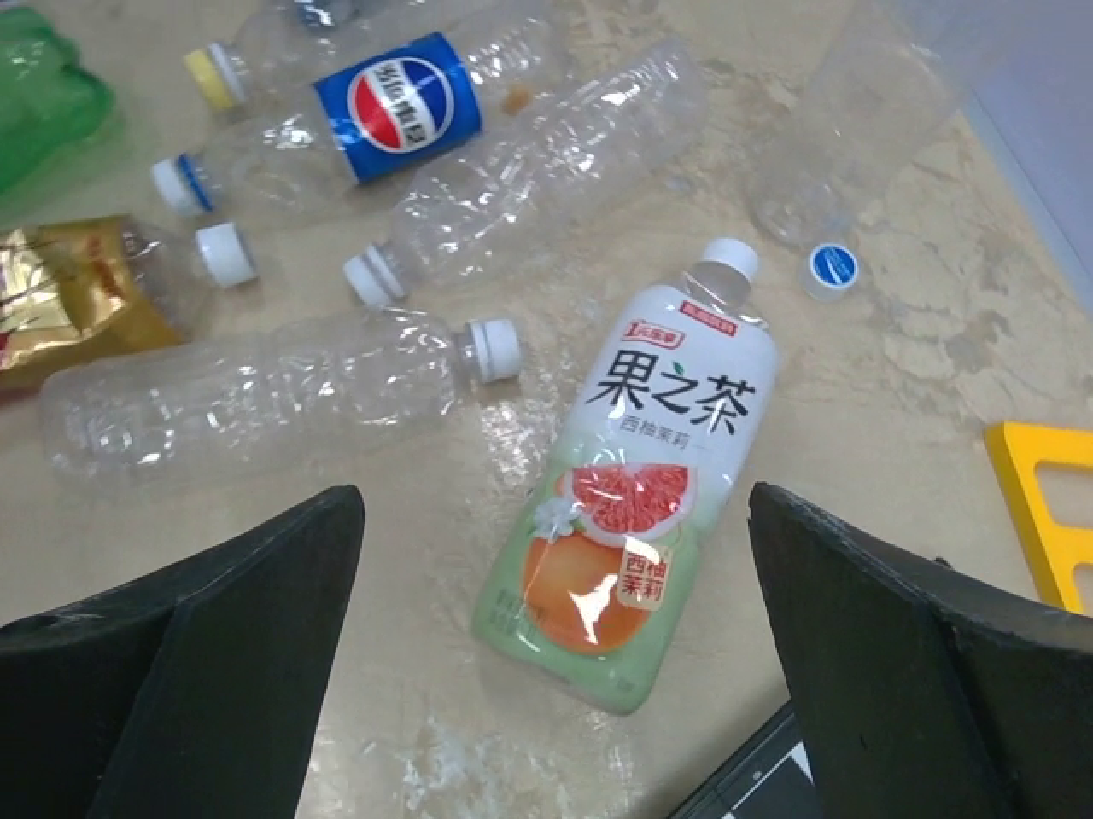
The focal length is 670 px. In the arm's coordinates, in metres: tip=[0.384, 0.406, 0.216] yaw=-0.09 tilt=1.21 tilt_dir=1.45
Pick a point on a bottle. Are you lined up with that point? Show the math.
Bottle: pixel (583, 598)
Where the gripper would land if lowered straight down: (531, 564)
Offset right in the image ≈ 0.019 m
Offset up in the image ≈ -0.012 m
Image right, in the arm's axes = (cos(yaw), sin(yaw)) = (cos(-0.09), sin(-0.09)) = (0.996, -0.090)
Image up, in the arm's axes = (-sin(yaw), cos(yaw)) = (0.090, 0.996)
Move = offset right × image right + offset up × image up = 0.019 × (0.996, -0.090) + (-0.012) × (0.090, 0.996) = (0.018, -0.014) m
New position = tip + move = (0.384, 0.406) + (0.018, -0.014) = (0.402, 0.392) m
Distance to move = √(0.018² + (-0.014)²) = 0.023 m
Lined up (within 0.02 m)? 0.023 ≥ 0.02, so no
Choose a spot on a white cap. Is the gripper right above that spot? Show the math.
White cap: pixel (829, 273)
Where the gripper would land if lowered straight down: (531, 564)
Offset right in the image ≈ 0.168 m
Offset up in the image ≈ 0.170 m
Image right, in the arm's axes = (cos(yaw), sin(yaw)) = (cos(-0.09), sin(-0.09)) = (0.996, -0.090)
Image up, in the arm's axes = (-sin(yaw), cos(yaw)) = (0.090, 0.996)
Move = offset right × image right + offset up × image up = 0.168 × (0.996, -0.090) + 0.170 × (0.090, 0.996) = (0.183, 0.154) m
New position = tip + move = (0.384, 0.406) + (0.183, 0.154) = (0.567, 0.560) m
Distance to move = √(0.183² + 0.154²) = 0.239 m
Lined up (within 0.02 m)? 0.239 ≥ 0.02, so no
